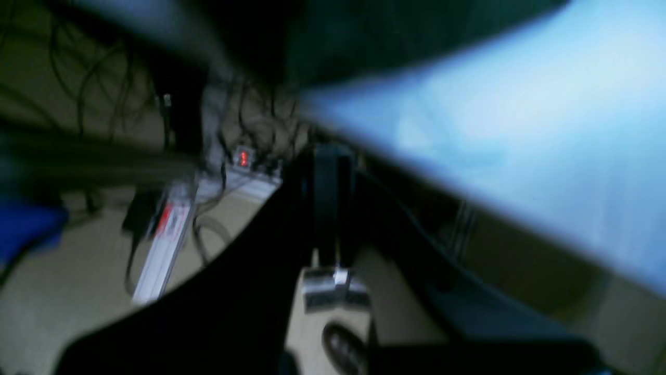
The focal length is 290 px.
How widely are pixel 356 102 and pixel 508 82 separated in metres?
0.094

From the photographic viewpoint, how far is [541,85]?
6.74 inches

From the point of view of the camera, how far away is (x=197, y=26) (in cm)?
13.4

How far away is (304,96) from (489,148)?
0.366 ft

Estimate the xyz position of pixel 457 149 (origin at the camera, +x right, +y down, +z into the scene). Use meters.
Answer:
(0.071, -0.022, 0.163)

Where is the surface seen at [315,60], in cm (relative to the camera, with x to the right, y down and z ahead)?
(-0.9, -6.4, 14.3)

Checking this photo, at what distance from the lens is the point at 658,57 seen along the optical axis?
0.187 m

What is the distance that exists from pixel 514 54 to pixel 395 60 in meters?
0.075

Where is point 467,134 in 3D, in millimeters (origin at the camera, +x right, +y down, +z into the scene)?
(77, -31, 164)

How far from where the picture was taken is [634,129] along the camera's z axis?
18.9cm

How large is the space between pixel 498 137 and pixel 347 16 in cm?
11.0

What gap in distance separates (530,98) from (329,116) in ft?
0.408

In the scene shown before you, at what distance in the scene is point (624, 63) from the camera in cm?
18.2

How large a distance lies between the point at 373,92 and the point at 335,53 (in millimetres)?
28

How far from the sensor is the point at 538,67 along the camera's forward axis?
0.170 m

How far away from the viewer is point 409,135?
15.7 centimetres

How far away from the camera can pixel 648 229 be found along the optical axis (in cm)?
19.6

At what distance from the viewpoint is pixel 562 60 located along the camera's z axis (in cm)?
17.3
